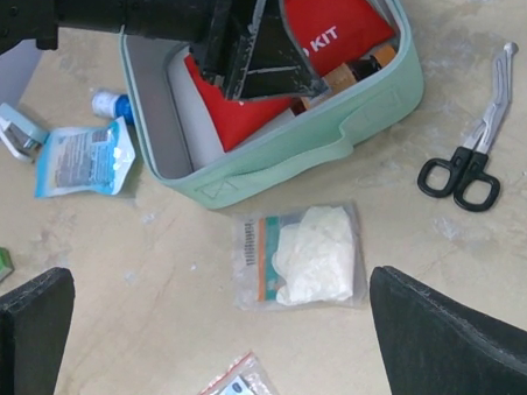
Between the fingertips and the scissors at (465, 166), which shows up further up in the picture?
The scissors at (465, 166)
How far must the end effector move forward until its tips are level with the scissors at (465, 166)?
Approx. 21.2 cm
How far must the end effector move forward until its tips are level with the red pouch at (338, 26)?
Approx. 35.7 cm
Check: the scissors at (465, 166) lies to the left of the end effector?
Nope
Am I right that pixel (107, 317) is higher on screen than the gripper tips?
Nope
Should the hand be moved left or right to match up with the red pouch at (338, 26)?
Right
